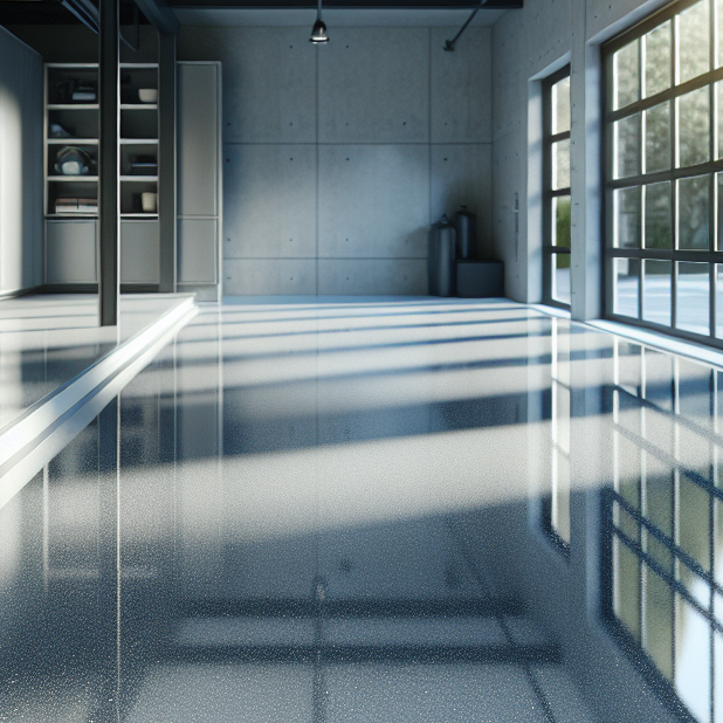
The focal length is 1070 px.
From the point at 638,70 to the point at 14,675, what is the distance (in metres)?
8.27

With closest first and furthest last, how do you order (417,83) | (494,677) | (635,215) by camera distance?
1. (494,677)
2. (635,215)
3. (417,83)

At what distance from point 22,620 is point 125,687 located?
43cm

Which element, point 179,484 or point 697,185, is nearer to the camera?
point 179,484

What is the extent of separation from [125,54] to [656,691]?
1280 centimetres

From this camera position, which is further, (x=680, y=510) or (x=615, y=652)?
(x=680, y=510)

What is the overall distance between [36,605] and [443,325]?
26.0 feet

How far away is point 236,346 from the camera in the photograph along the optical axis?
814 cm

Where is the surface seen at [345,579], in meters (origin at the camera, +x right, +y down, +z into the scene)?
(-0.04, 0.52, 2.54)

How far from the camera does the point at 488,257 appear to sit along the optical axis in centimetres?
1458

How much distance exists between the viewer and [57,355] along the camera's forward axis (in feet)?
21.1

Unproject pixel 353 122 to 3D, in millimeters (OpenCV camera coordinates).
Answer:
(-106, -3274, 14499)

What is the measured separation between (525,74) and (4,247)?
625 centimetres

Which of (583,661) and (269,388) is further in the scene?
(269,388)

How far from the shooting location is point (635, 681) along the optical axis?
6.43 ft

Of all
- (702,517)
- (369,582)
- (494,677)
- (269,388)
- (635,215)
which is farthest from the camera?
(635,215)

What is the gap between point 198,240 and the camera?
13.7m

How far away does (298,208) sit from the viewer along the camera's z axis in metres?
14.6

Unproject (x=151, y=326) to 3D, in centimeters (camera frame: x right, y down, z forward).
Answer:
(-169, -28, 847)

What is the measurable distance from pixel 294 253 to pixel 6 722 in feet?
42.9

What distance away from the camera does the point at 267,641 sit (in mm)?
2142

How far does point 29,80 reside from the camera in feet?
40.4

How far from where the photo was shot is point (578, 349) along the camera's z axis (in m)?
7.82
